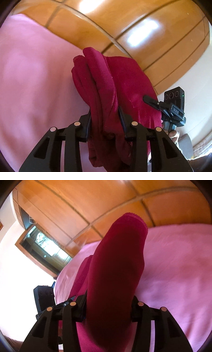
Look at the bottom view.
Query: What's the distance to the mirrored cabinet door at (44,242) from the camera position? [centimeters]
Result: 304.1 centimeters
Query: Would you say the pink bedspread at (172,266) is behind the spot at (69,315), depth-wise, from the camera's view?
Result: yes
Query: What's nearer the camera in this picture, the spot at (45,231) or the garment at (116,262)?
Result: the garment at (116,262)
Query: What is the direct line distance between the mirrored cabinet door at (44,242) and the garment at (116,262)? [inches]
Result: 173.8 inches
